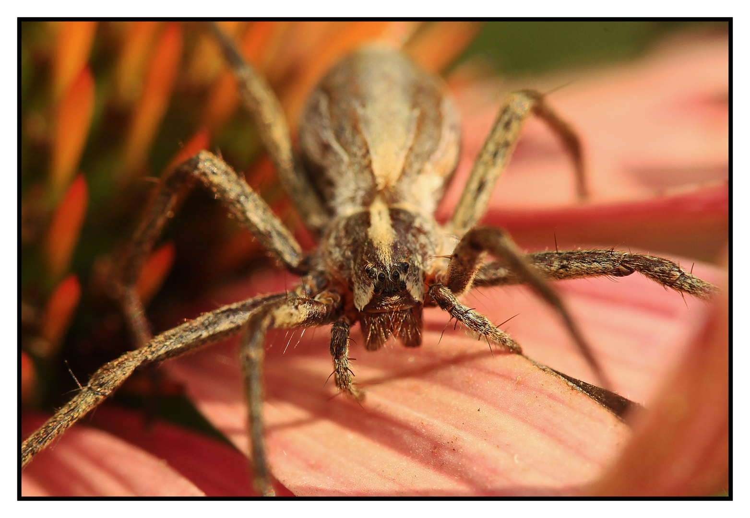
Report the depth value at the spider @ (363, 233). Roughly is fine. 37 millimetres
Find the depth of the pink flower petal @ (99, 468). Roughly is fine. 34 millimetres
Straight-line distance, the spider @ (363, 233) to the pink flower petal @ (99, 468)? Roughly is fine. 13 millimetres
